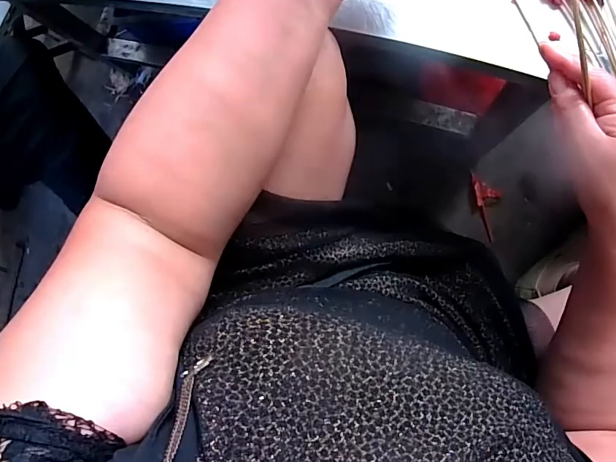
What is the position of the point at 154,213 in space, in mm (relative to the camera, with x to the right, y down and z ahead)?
(-89, -8, 251)

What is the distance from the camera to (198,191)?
252mm

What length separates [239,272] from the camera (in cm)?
35.5

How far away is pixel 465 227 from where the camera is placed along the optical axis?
811mm

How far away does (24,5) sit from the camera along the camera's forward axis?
62.2cm

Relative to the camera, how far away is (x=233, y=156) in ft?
0.838

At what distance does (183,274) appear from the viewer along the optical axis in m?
0.258

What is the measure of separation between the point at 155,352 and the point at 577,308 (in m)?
0.291

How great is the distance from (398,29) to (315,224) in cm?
17.6

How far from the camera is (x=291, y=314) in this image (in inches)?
10.08

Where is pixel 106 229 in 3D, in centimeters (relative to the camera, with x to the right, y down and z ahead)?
(-11.3, 0.2, 23.5)

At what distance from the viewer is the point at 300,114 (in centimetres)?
28.9

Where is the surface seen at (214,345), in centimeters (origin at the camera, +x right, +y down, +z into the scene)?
(-5.1, 6.3, 23.5)

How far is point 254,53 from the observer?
239 millimetres
